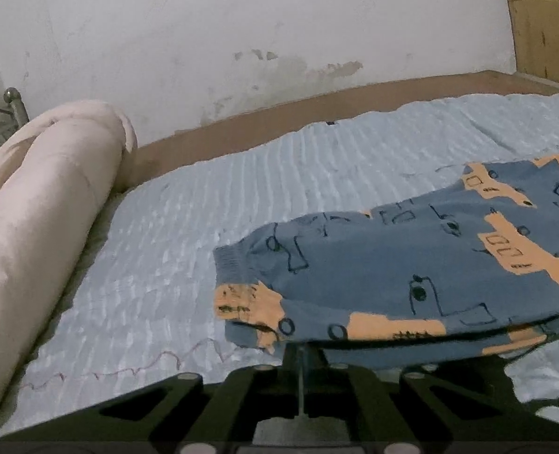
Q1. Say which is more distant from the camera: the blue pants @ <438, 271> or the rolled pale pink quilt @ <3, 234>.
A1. The rolled pale pink quilt

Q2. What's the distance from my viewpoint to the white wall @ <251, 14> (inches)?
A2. 46.9 in

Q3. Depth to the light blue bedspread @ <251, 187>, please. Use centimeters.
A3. 44.6 cm

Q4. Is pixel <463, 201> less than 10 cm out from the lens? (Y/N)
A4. N

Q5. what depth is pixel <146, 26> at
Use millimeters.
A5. 1193 mm

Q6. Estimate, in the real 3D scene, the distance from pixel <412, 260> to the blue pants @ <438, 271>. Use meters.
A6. 0.017 m

